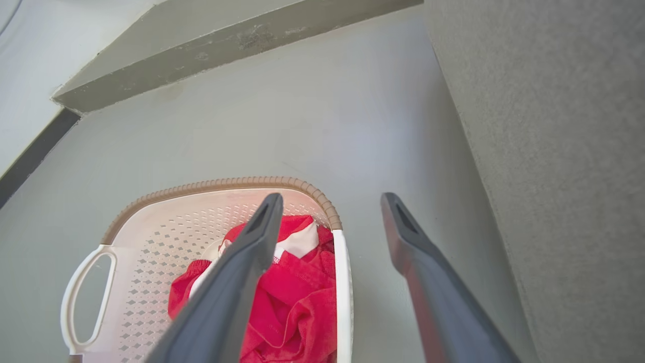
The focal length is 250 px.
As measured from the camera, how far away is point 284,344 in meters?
0.209

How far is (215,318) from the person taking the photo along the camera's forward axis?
0.057 metres

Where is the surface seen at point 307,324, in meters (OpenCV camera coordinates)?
(-0.012, 0.118, 0.204)

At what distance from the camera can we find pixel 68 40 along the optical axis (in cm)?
57.2

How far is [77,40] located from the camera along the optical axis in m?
0.585

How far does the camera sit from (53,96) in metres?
0.607

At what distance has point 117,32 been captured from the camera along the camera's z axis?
635mm

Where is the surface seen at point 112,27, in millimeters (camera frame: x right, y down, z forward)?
(-554, -409, 620)

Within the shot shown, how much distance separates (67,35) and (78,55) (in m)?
0.049

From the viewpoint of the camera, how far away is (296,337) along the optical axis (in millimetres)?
211

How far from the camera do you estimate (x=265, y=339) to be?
213mm

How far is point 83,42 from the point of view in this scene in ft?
1.952

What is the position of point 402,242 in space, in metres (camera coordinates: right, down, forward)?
(0.026, 0.019, 0.079)
